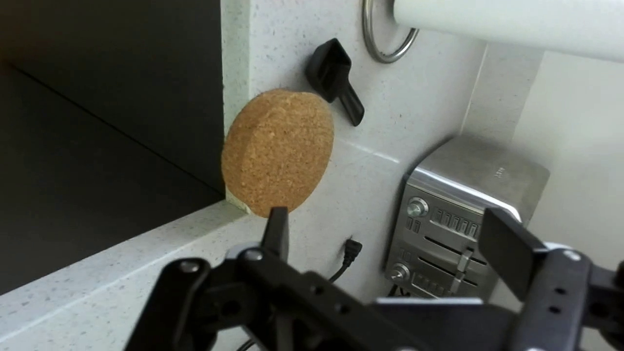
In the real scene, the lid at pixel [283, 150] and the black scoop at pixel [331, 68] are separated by 10 cm, point to point.
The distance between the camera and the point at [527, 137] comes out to 71 cm.
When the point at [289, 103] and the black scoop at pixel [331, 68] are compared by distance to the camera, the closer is the point at [289, 103].
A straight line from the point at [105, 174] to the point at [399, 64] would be 37 cm long.
